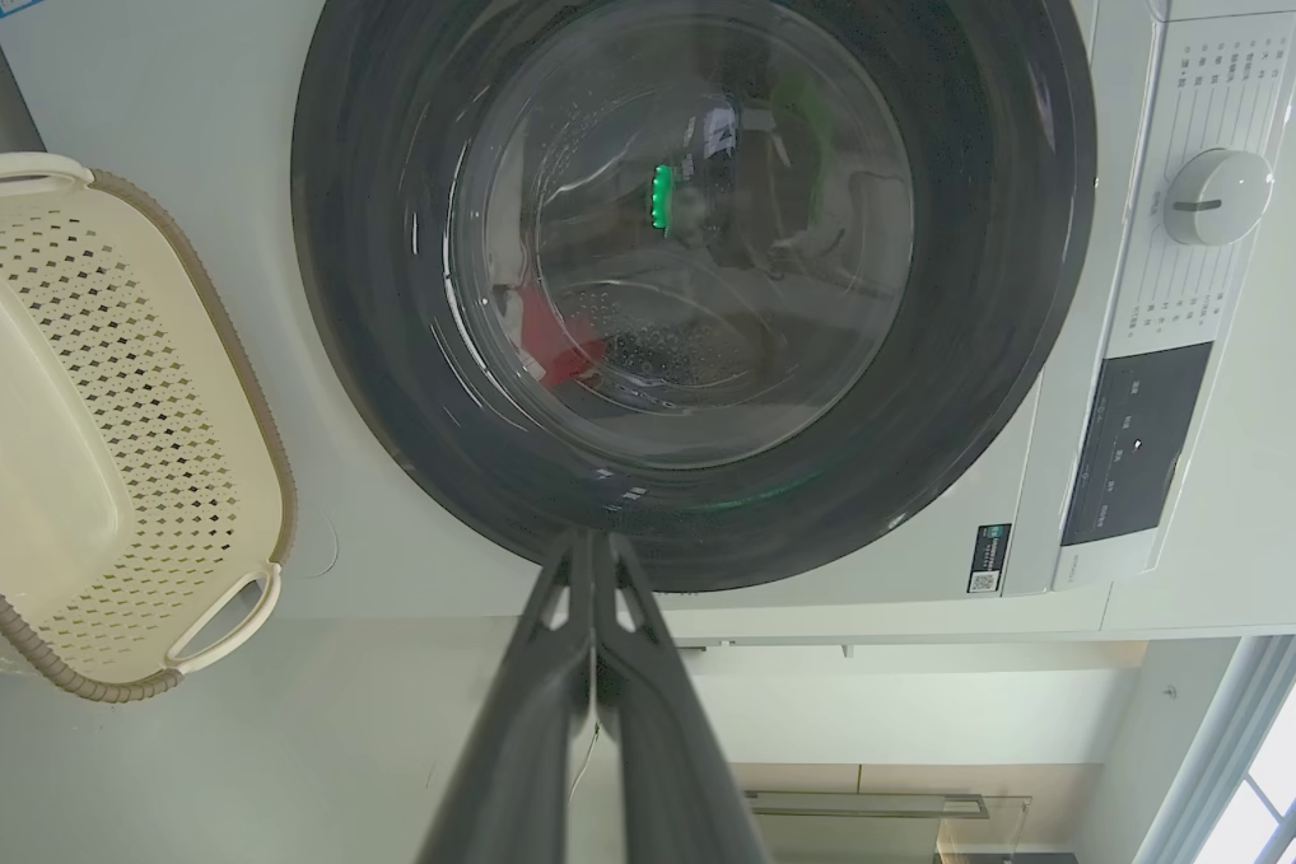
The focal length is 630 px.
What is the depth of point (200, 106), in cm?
38.7
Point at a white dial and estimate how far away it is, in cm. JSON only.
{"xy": [1220, 199], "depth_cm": 35.2}
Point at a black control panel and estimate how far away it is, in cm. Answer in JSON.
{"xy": [1137, 440], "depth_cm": 43.6}
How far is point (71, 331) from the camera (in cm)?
42.4
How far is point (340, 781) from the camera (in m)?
0.799
